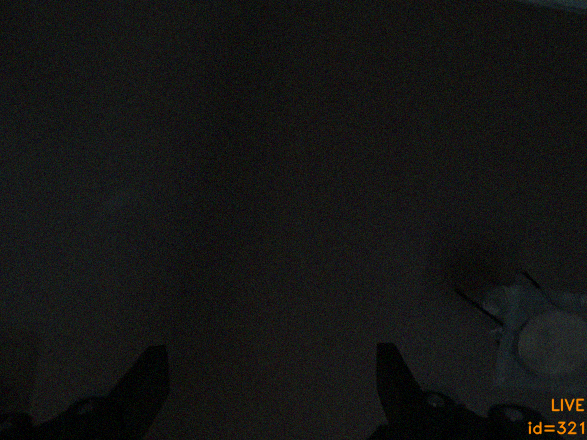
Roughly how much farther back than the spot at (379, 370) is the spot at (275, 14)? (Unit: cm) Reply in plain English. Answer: The gap is 35.5cm.
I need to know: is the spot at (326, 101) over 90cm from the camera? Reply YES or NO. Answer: NO
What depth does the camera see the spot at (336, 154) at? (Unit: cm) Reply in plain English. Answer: Looks like 51.4cm.
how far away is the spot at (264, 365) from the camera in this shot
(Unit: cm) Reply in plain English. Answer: 57.0cm.
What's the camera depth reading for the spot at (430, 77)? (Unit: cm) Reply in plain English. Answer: 49.2cm from the camera.
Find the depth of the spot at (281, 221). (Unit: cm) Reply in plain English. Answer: I'd say 53.3cm.
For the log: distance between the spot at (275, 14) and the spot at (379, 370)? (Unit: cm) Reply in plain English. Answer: Just about 49.8cm.
